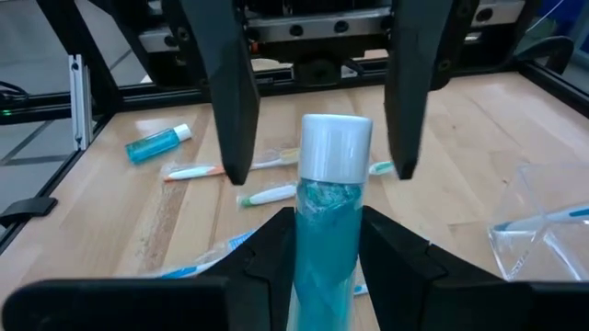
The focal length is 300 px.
A guess about which side of the blue tube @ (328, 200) the small mouthwash bottle @ (162, 142) is on turned out incorrect. Which side was guessed, left or right? Format: JSON
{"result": "right"}

To slide the small mouthwash bottle @ (162, 142) to the horizontal centre of the photo, which way should it move, right or left? Format: JSON
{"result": "right"}

Pulled directly away from the camera, would the blue tube lead the way ahead of the small mouthwash bottle @ (162, 142)? Format: JSON
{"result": "no"}

If this were one lens of a stereo pair, which would show the larger disparity between left and right images: the small mouthwash bottle @ (162, 142) or the white cap @ (336, 134)? Format: JSON
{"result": "the white cap"}

